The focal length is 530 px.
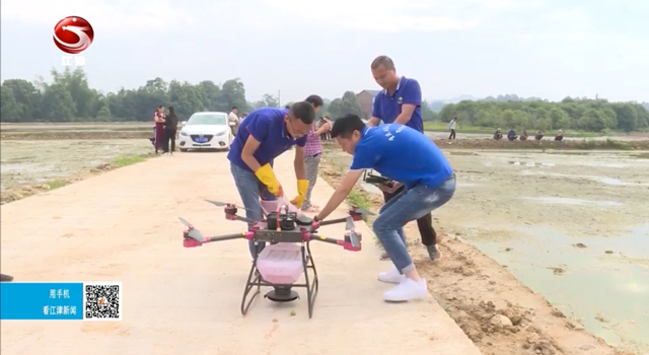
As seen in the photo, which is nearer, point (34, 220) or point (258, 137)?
point (258, 137)

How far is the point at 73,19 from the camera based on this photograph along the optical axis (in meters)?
2.15

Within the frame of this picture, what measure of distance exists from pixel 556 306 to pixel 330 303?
1.87 m

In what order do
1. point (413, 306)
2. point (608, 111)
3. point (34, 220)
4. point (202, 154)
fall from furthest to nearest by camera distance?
point (608, 111)
point (202, 154)
point (34, 220)
point (413, 306)

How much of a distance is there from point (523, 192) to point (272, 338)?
8.39m

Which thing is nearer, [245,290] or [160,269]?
[245,290]

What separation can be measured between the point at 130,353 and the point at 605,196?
9511 mm

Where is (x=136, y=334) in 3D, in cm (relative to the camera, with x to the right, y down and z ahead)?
(-114, 95, 319)

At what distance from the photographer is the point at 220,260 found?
15.6 ft

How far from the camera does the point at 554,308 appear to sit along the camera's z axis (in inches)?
158

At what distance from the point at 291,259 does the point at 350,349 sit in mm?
727

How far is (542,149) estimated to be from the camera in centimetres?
2538

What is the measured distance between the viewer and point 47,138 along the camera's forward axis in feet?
86.2

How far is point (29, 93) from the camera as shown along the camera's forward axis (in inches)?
146

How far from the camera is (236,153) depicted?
4.02 meters

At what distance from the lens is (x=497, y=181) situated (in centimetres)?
1227

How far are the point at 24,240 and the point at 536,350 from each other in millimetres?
4586

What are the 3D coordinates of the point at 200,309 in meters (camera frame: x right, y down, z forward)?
(-0.85, 0.91, 3.60)

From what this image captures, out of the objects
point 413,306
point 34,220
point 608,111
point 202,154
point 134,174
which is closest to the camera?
point 413,306

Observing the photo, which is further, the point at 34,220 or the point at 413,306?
the point at 34,220

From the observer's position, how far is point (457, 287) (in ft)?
14.3

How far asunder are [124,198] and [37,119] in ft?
8.65

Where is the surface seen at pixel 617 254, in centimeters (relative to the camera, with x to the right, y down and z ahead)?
(318, 83, 571)
